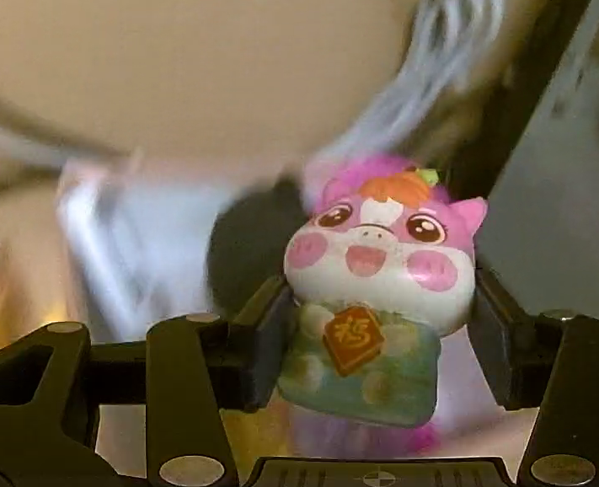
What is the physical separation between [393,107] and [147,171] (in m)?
0.158

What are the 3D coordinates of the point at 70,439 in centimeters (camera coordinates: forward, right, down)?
(7.1, -2.8, 2.4)

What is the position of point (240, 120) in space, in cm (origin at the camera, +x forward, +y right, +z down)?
(39.3, -3.7, -7.6)

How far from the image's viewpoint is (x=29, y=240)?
0.354 metres

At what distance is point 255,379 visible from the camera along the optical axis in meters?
0.107

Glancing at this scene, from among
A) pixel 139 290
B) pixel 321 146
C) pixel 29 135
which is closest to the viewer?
pixel 139 290

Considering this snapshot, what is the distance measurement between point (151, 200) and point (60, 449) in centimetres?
28.2

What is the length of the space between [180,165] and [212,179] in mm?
19

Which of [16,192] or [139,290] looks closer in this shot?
[139,290]

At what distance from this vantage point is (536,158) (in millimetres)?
357

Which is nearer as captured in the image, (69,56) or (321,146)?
(69,56)

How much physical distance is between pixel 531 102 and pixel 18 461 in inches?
13.50

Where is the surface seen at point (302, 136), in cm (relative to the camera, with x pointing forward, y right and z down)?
(42.0, 0.2, -7.1)

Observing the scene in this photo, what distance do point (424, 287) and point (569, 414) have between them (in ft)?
0.182

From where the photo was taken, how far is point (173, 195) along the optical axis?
34.5cm

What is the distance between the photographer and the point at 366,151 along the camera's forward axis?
1.333ft

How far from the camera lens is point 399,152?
426mm

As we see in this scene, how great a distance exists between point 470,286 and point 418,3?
296 millimetres

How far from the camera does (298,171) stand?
352 mm

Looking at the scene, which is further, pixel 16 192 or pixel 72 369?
pixel 16 192

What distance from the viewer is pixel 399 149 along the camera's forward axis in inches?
16.68

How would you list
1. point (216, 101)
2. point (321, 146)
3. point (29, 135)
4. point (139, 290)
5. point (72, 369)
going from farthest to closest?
point (321, 146), point (216, 101), point (29, 135), point (139, 290), point (72, 369)

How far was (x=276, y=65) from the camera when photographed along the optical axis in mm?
373
